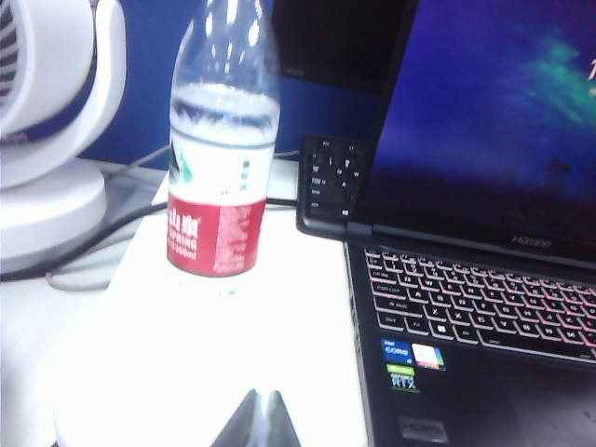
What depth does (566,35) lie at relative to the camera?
325 mm

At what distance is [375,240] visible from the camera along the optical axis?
40.5cm

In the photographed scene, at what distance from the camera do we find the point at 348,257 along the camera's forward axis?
1.211 ft

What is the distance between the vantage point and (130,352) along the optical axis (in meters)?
0.254

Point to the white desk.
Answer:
(224, 363)

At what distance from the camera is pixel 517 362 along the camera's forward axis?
28.8 centimetres

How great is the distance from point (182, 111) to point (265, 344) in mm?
156

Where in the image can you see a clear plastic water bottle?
(222, 149)

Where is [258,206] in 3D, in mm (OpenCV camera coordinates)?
(-30, -12, 271)

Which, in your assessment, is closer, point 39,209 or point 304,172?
point 39,209

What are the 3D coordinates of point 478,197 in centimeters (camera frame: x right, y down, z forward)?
(16.0, -2.5, 39.4)

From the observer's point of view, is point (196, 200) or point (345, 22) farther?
point (345, 22)

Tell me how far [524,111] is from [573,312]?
0.173 m

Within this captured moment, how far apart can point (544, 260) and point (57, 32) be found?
472mm

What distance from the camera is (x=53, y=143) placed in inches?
15.67

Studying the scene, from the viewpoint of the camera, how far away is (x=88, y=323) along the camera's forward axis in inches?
13.09

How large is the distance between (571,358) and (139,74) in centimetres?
55.8

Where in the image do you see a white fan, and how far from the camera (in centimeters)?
[47,112], 35.4 centimeters

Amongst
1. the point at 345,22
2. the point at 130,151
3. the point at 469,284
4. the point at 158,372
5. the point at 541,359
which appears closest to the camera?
the point at 158,372

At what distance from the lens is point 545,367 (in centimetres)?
28.9
